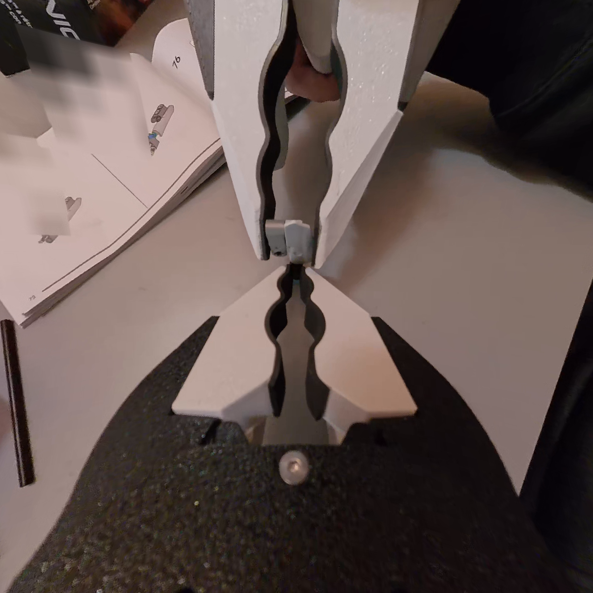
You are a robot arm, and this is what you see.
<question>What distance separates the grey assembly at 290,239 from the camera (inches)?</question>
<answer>4 inches</answer>
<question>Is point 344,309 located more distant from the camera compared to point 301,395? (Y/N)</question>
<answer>N</answer>
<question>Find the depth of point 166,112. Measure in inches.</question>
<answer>7 inches</answer>
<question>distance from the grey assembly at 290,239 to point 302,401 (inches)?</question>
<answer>4 inches</answer>
